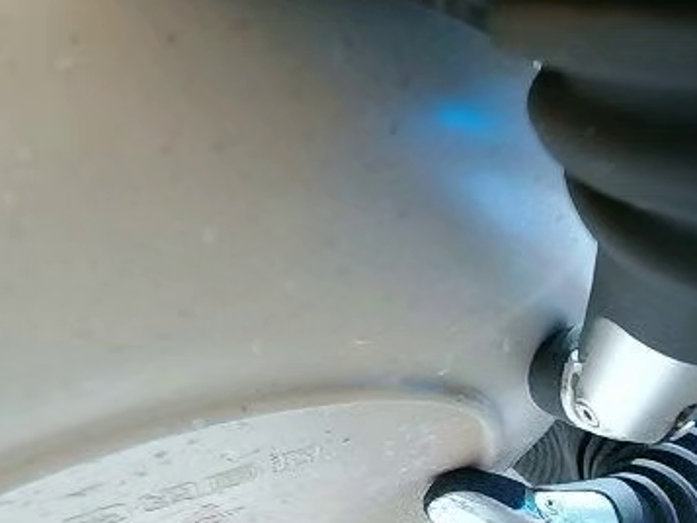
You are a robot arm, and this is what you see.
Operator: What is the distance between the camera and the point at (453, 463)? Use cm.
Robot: Approx. 16.1 cm.
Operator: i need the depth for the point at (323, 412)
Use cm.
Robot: Approx. 11.9 cm.
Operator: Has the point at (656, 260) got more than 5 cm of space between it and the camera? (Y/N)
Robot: Y.
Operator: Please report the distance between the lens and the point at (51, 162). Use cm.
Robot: Approx. 7.3 cm.
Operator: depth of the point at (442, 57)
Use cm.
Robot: Approx. 8.6 cm.
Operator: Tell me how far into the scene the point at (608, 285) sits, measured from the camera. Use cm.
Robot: Approx. 9.7 cm.
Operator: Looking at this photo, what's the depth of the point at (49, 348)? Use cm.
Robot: Approx. 8.1 cm.
